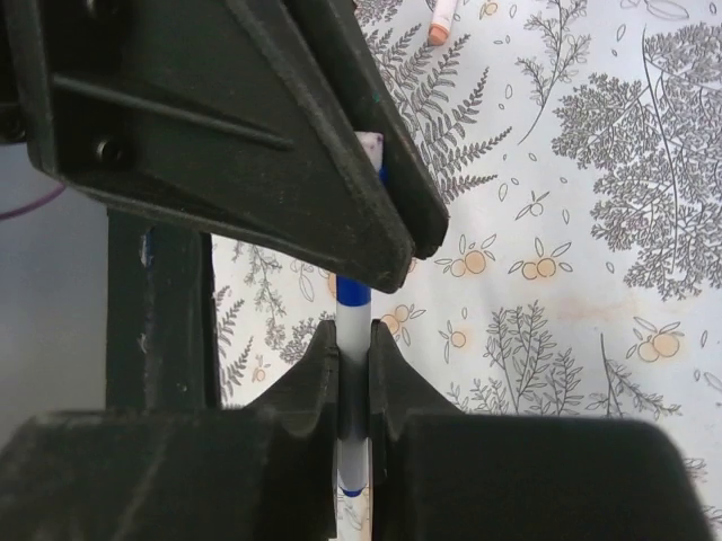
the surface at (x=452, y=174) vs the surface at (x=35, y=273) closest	The surface at (x=452, y=174)
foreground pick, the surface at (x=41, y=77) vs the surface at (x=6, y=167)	The surface at (x=41, y=77)
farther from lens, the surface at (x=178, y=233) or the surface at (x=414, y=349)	The surface at (x=178, y=233)
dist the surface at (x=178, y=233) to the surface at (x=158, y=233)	2.7 cm
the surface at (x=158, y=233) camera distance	38.7 cm
